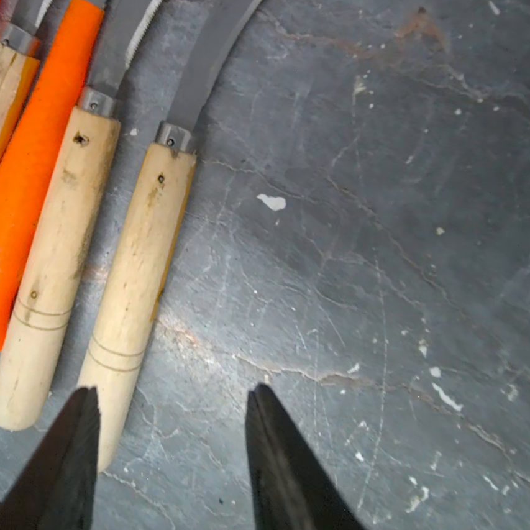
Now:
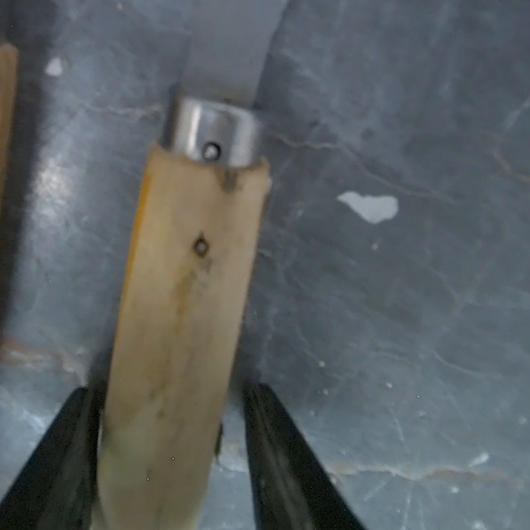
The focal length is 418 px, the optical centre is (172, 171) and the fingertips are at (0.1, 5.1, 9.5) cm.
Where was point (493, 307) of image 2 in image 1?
[342, 262]
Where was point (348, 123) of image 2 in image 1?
[258, 161]
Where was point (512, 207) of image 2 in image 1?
[342, 206]
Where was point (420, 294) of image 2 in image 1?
[303, 252]
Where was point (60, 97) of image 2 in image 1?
[134, 144]
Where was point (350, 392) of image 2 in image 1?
[272, 312]
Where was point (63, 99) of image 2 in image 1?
[135, 145]
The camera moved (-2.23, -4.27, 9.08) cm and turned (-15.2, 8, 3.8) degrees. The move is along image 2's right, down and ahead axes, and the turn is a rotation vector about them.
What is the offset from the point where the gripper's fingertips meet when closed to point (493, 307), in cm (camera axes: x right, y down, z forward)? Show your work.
Match in image 1: (342, 262)
Lens distortion: small
Without the rotation = (342, 262) rotated by (15.2, -8, -3.8) degrees = (276, 139)
Shift in x = 276 - 493 = -217 px
Pixels from centre = 276 - 172 = 104 px
Depth = (focal length · move right - pixels from centre · move ahead) / shift = (418 · (-2.23) - 104 · 9.08) / (-217) = (-932.14 - 944.32) / (-217) = -1876.46 / (-217) = 8.6 cm
Right of the camera ≈ 6.7 cm
Down from the camera ≈ 2.6 cm
From the fingertips = (right, down, depth) - fingertips = (6.7, 2.6, 8.6) - (0.1, 5.1, 9.5) = (6.6, -2.5, -0.9) cm
If I closed now, would that point be between the fingertips? no
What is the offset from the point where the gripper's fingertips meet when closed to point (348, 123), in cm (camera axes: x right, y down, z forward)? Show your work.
Match in image 1: (258, 161)
Lens distortion: small
Without the rotation = (258, 161) rotated by (15.2, -8, -3.8) degrees = (196, 44)
Shift in x = 196 - 348 = -152 px
Pixels from centre = 196 - 172 = 24 px
Depth = (focal length · move right - pixels from centre · move ahead) / shift = (418 · (-2.23) - 24 · 9.08) / (-152) = (-932.14 - 217.92) / (-152) = -1150.06 / (-152) = 7.6 cm
Right of the camera = (x - centre x) · depth / focal length = (348 - 172) · 7.6 / 418 = 3.2 cm
Down from the camera = (y - centre y) · depth / focal length = (123 - 171) · 7.6 / 418 = -0.9 cm
From the fingertips = (right, down, depth) - fingertips = (3.2, -0.9, 7.6) - (0.1, 5.1, 9.5) = (3.1, -6.0, -1.9) cm
If I closed now, would that point be between the fingertips? no
